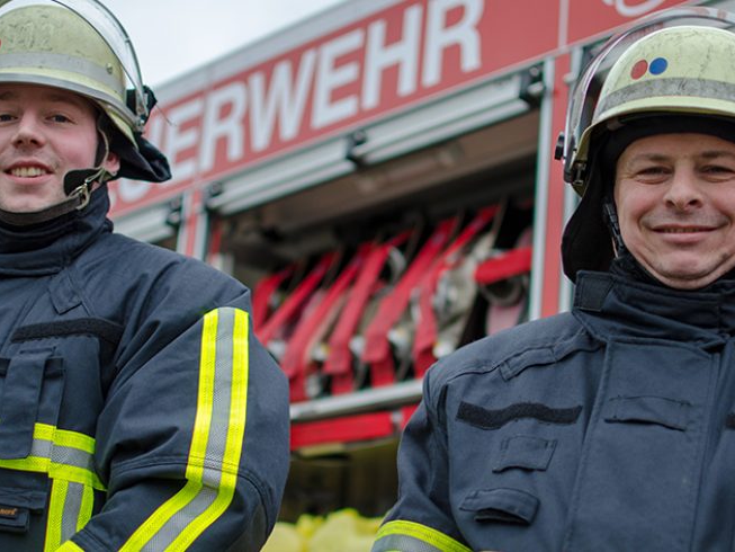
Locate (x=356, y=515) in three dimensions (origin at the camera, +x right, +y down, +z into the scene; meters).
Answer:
(-0.04, 0.79, 4.62)

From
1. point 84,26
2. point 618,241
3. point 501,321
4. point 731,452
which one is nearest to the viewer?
point 731,452

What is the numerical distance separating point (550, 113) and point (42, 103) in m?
1.86

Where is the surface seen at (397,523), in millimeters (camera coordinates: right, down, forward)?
(46, 373, 2119)

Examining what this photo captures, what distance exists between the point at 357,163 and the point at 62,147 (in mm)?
2284

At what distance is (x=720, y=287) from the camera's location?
6.61ft

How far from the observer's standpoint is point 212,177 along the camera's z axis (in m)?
5.27

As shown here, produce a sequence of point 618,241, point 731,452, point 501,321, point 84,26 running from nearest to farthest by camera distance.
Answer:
point 731,452, point 618,241, point 84,26, point 501,321

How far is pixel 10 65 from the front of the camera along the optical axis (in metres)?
2.54

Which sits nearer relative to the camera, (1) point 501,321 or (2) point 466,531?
(2) point 466,531

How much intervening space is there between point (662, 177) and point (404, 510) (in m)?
0.64

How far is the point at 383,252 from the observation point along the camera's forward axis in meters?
5.13

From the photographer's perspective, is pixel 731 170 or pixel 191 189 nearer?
pixel 731 170

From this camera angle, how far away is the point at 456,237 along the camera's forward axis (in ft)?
16.3

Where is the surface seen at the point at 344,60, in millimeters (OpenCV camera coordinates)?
(-78, -746, 4852)

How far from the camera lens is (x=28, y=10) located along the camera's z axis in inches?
107

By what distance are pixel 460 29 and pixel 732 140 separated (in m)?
2.40

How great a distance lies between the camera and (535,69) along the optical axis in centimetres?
409

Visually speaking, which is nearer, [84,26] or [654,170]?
[654,170]

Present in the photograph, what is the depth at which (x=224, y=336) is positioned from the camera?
89.7 inches

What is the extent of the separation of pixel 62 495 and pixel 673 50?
1.19m

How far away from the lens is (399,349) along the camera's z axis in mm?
4660

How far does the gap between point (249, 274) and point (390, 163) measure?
1106 millimetres
